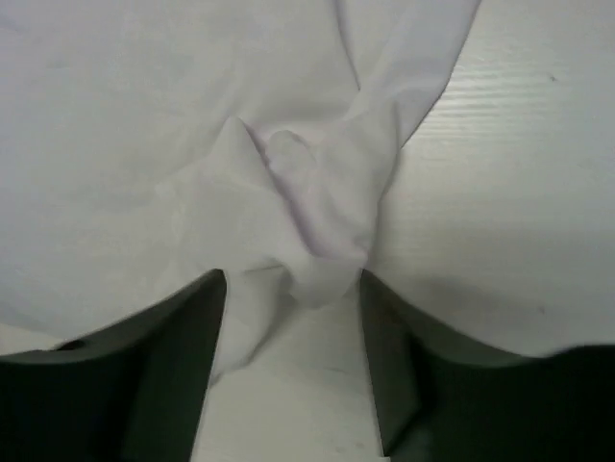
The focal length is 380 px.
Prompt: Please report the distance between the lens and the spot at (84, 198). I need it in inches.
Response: approx. 11.4 in

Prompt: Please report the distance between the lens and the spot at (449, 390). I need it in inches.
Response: approx. 2.2 in

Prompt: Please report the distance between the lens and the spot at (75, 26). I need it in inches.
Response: approx. 10.5 in

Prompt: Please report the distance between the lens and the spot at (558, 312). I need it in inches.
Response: approx. 7.5 in

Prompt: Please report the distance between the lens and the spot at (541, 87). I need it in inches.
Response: approx. 7.0 in

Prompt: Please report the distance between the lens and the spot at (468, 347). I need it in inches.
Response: approx. 3.0 in

